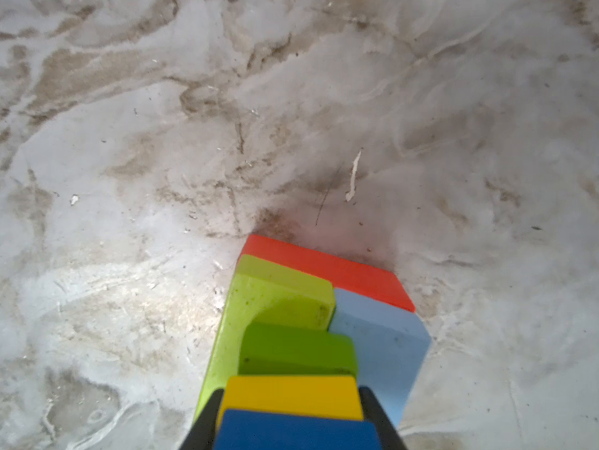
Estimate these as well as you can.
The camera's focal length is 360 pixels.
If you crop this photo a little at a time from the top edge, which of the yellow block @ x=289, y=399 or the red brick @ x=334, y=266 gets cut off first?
The red brick

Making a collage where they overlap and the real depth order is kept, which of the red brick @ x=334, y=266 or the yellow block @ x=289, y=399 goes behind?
The red brick

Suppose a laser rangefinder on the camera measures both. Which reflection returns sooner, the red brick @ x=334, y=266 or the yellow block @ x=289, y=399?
The yellow block

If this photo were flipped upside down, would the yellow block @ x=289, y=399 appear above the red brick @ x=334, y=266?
Yes

